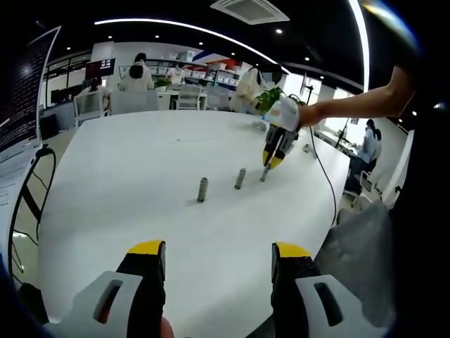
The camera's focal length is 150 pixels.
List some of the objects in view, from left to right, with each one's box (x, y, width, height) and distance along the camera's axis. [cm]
- white office chair: [111, 89, 49, 26]; 85.1 cm
- green potted plant: [155, 77, 17, 15]; 276.3 cm
- white office chair: [176, 85, 26, 25]; 274.9 cm
- metal spring: [198, 177, 10, 26]; 28.6 cm
- white office chair: [206, 87, 25, 24]; 282.1 cm
- metal spring: [235, 168, 11, 21]; 35.7 cm
- green potted plant: [256, 87, 27, 28]; 82.5 cm

